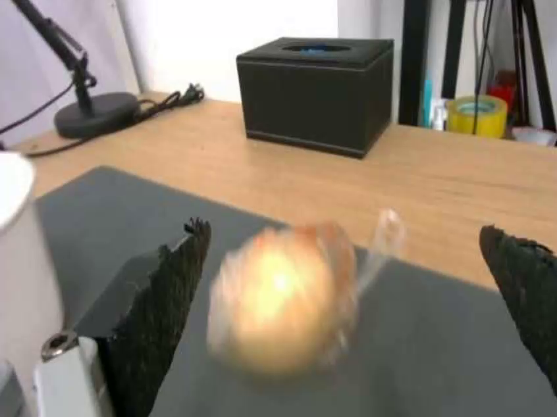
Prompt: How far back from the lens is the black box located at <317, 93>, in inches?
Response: It's about 16.5 in away.

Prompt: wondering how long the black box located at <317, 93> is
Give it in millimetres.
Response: Around 220 mm, longest side.

